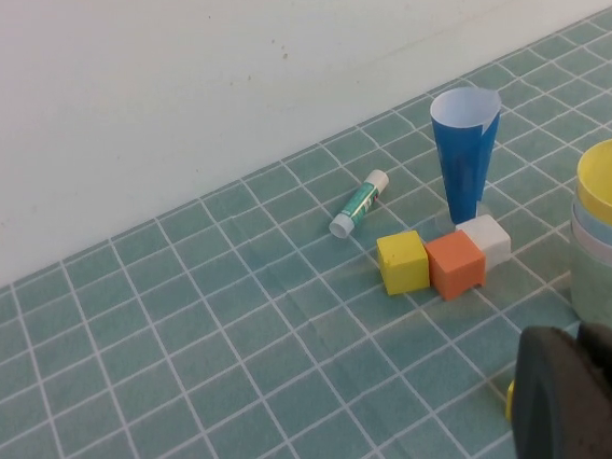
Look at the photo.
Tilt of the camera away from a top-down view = 48°
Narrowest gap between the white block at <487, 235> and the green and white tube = 94 millimeters
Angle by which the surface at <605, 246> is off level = 89°
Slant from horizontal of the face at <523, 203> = 0°
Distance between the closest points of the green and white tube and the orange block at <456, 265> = 86 millimeters
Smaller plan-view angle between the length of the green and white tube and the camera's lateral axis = 56°
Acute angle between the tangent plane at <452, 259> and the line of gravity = 87°
